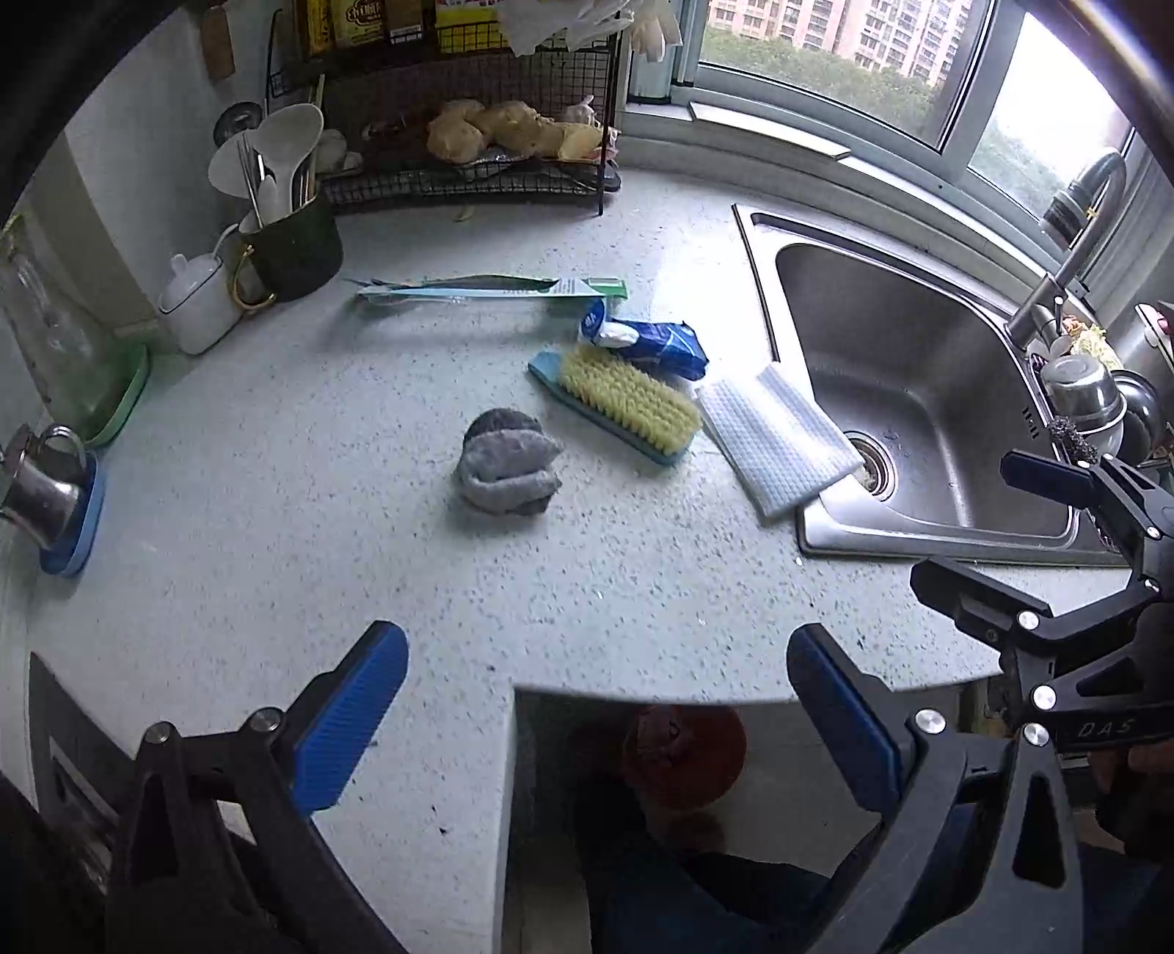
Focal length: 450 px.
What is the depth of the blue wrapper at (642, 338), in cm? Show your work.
Physical span ≈ 8.1 cm
Edges: (582, 320), (707, 359)
Apparent span = √((707 − 582)² + (359 − 320)²) = 131 px
Depth = focal length × physical span / apparent span = 450 × 8.1 / 131 = 27.8 cm
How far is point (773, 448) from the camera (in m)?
0.259
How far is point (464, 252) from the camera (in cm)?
35.0
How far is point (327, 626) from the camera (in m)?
0.209
